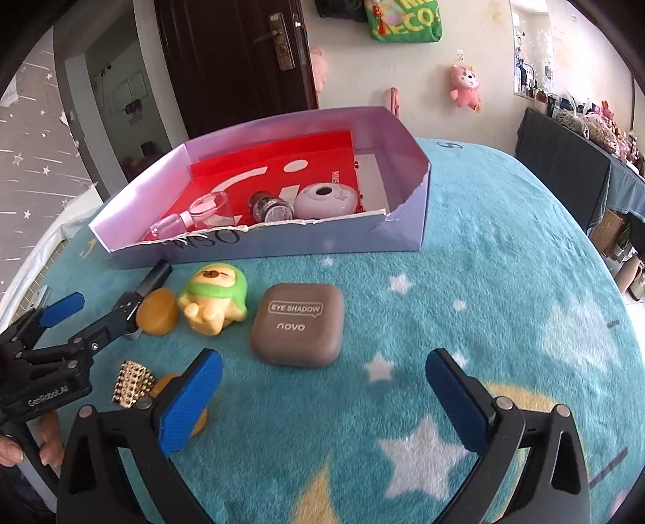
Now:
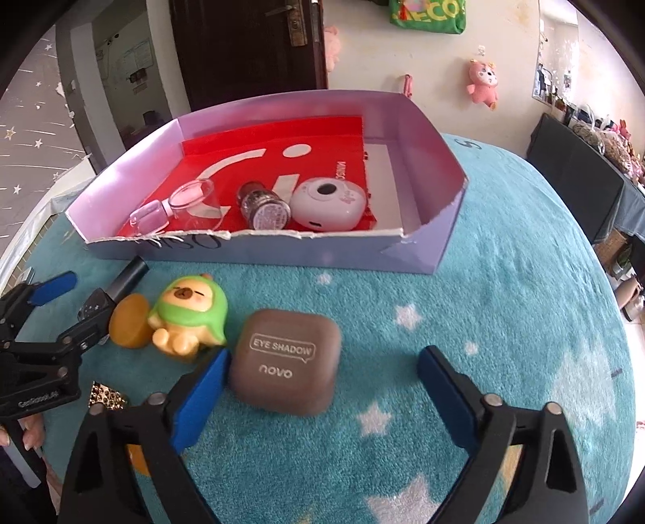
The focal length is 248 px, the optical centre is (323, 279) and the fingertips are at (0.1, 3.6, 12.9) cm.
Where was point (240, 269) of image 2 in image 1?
[256, 261]
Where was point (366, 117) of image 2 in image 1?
[354, 131]
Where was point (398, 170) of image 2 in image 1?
[385, 173]
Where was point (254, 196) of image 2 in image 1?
[264, 201]
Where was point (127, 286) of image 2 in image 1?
[157, 282]
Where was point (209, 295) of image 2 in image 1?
[232, 275]
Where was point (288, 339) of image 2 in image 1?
[300, 302]
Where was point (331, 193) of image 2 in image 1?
[328, 193]
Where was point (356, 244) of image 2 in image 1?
[350, 226]
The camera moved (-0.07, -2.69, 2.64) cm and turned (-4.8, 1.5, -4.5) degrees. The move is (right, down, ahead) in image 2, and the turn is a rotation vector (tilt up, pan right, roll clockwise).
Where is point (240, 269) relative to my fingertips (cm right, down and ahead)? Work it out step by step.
In image 1: (256, 261)
Lens distortion: small
With the camera's turn undone = (256, 261) rotated by (4.8, -1.5, 4.5) degrees = (251, 234)
Parallax in y = 234 - 269 = -35 px
Pixels from centre = 234 - 279 = -45 px
Depth = (focal length · move down - pixels from centre · move ahead) / parallax = (248 · (-2.69) - (-45) · 2.64) / (-35) = (-667.12 - (-118.8)) / (-35) = -548.32 / (-35) = 15.7 cm
Right of the camera ≈ -5.4 cm
Down from the camera ≈ -0.7 cm
From the fingertips = (right, down, depth) - fingertips = (-5.4, -0.7, 15.7) - (0.1, 3.6, 12.9) = (-5.5, -4.3, 2.8) cm
Between the fingers? no
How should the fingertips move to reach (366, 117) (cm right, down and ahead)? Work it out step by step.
In image 1: (354, 131)
Lens distortion: too large to triangulate
Depth by eye ≈ 25.0 cm
Right of the camera ≈ 5.3 cm
Down from the camera ≈ -19.6 cm
From the fingertips = (right, down, depth) - fingertips = (5.3, -19.6, 25.0) - (0.1, 3.6, 12.9) = (5.2, -23.2, 12.1) cm
Between the fingers? no
